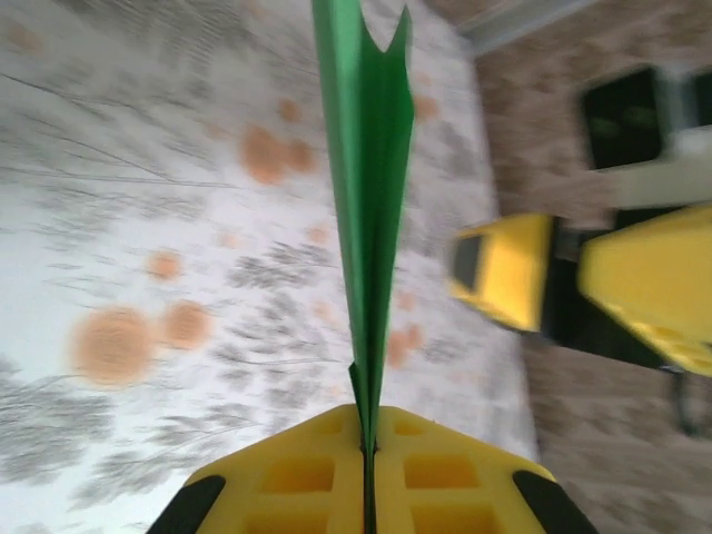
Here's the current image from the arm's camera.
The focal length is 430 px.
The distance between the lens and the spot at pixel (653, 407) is 0.635 m.
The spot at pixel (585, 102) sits 0.203 m from the camera.
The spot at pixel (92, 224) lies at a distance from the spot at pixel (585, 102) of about 0.255 m.
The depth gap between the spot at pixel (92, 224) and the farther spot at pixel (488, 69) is 0.537 m.
